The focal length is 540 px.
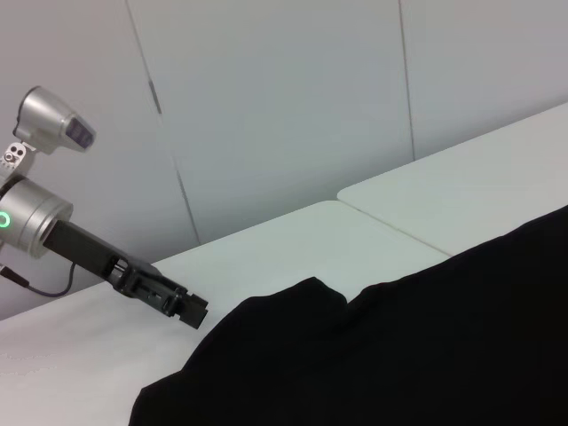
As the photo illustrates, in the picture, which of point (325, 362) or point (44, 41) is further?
point (44, 41)

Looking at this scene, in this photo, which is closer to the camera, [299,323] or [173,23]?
[299,323]

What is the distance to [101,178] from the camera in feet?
2.404

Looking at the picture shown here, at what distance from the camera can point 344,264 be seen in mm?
620

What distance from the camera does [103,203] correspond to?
2.440 ft

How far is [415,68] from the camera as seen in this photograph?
2.831 ft

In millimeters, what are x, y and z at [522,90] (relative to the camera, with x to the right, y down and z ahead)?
(411, -218, 959)

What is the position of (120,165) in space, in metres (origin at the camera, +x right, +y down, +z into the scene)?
(-0.230, -0.067, 0.736)

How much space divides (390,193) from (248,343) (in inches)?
14.17

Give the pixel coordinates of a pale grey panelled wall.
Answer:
(284,106)

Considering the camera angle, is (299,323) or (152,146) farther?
(152,146)

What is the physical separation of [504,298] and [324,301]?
6.65 inches

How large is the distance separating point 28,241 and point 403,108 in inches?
24.36

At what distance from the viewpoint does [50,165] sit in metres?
0.704

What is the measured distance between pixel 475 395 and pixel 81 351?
0.391 m

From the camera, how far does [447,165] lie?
829 millimetres

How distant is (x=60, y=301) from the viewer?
0.684 m

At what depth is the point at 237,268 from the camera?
0.663m
